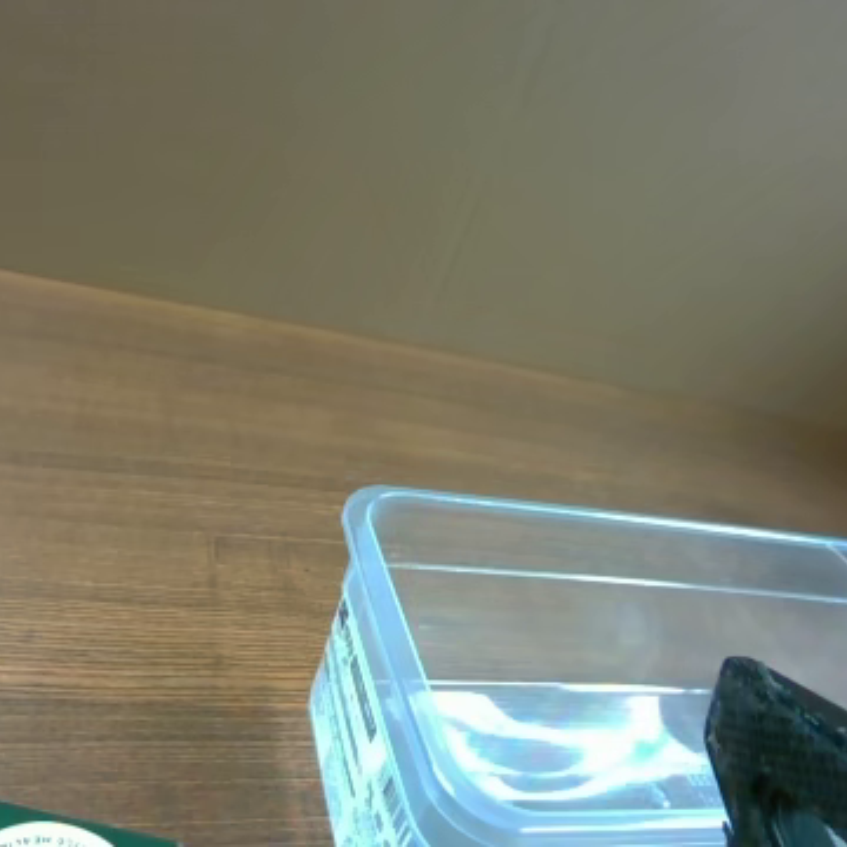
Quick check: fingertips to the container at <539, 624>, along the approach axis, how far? 7.7 inches
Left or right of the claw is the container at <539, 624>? Right
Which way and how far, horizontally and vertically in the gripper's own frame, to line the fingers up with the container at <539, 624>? Right: 3.4 inches, down: 6.2 inches
